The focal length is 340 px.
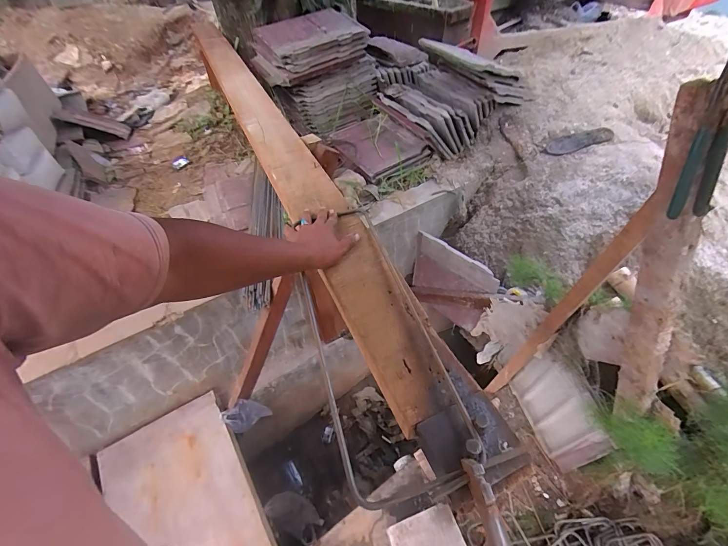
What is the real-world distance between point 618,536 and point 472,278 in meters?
0.809

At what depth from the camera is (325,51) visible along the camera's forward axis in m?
1.355

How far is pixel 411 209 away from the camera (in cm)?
135.7

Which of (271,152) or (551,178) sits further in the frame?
(551,178)

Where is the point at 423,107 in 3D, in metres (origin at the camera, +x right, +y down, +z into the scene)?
(0.249, -0.699, 1.436)

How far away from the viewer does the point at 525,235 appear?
125.6 centimetres

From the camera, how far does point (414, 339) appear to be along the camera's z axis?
0.483m

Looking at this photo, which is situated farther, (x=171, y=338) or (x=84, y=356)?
(x=171, y=338)

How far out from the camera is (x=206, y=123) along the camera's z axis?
1754 millimetres

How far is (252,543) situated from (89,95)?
240.9 cm

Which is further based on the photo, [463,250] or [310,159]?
[463,250]

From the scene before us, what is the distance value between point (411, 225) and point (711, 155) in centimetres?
100.1

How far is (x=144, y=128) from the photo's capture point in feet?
6.031

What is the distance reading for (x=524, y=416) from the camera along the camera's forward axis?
1.171m

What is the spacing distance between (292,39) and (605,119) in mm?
1302

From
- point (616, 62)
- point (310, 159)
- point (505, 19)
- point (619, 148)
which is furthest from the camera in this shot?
point (505, 19)

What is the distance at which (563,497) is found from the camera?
3.384ft

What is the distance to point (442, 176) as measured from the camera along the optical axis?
1465mm

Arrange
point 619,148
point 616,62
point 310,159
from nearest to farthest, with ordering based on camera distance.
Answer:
point 310,159 < point 619,148 < point 616,62

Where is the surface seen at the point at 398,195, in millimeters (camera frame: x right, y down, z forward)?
(141, -318, 1404)

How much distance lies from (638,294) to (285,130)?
2.973ft

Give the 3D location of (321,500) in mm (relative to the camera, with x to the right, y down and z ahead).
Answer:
(-192, 1021, 1529)

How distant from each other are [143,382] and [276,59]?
4.121ft
